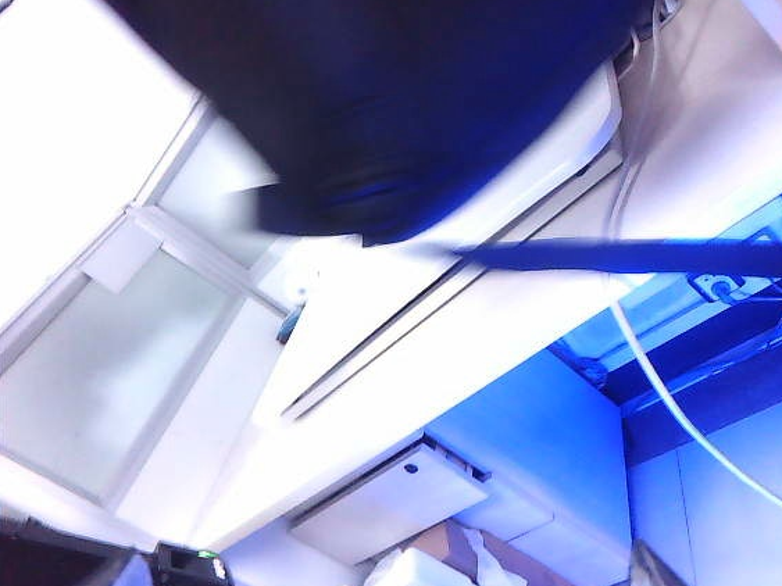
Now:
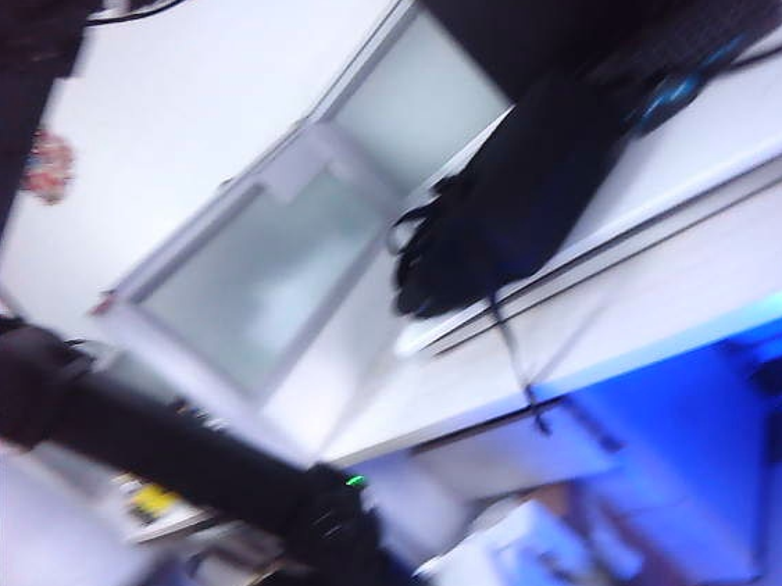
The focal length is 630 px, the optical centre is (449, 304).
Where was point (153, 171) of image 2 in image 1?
out of view
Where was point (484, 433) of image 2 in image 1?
[357, 490]
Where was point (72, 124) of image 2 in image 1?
out of view
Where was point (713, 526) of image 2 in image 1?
[586, 535]
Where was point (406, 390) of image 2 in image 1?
[269, 462]
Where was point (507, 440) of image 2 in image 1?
[381, 492]
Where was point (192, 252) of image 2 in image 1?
[14, 356]
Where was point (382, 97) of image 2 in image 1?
[209, 173]
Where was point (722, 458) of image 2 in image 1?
[586, 469]
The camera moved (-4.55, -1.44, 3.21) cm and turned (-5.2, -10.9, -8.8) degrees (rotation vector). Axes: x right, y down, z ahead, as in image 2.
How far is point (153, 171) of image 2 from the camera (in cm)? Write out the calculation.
Match in image 1: out of view, so can't triangulate
Depth by eye: about 146.3 cm
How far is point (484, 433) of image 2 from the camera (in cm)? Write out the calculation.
Match in image 1: (357, 490)
Lens distortion: small
Corrected for the turn = (357, 490) rotated by (5.2, 10.9, 8.8) degrees = (456, 421)
Shift in x = 456 - 484 = -28 px
Pixels from centre = 456 - 449 = 7 px
Depth = (focal length * move right - pixels from centre * move ahead) / shift = (630 * (-4.55) - 7 * 3.21) / (-28) = (-2866.5 - 22.47) / (-28) = -2888.97 / (-28) = 103.2 cm
